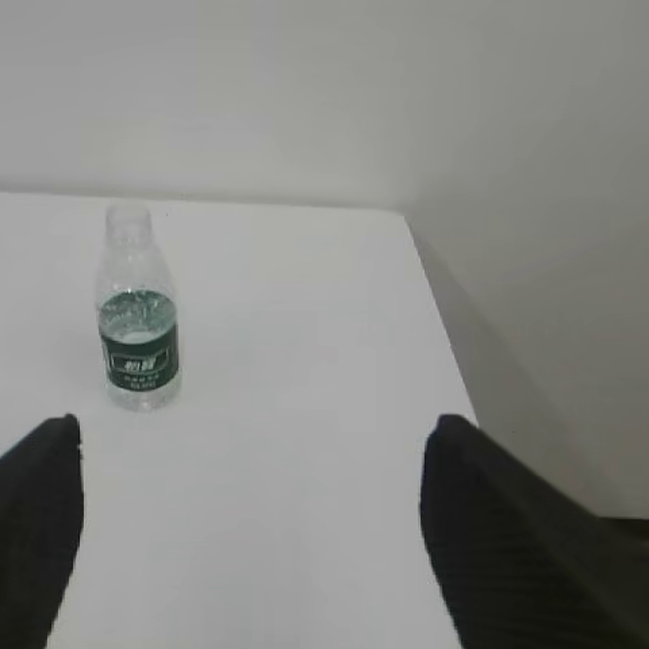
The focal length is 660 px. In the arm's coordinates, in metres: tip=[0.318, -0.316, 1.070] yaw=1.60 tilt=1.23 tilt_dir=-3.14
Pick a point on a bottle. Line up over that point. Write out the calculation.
Bottle: pixel (138, 315)
Going straight down, the gripper lands: below the image
Error right in the image: about -0.055 m
Error up in the image: about 0.261 m
Image right, in the arm's axes = (cos(yaw), sin(yaw)) = (cos(1.60), sin(1.60)) = (-0.029, 1.000)
Image up, in the arm's axes = (-sin(yaw), cos(yaw)) = (-1.000, -0.029)
Move = error right * image right + error up * image up = -0.055 * (-0.029, 1.000) + 0.261 * (-1.000, -0.029) = (-0.259, -0.063) m
Goal = tip + move = (0.318, -0.316) + (-0.259, -0.063) = (0.059, -0.379) m
Length of the move = sqrt((-0.259)^2 + (-0.063)^2) = 0.267 m
Lined up already (within 0.02 m)? 0.267 >= 0.02, so no
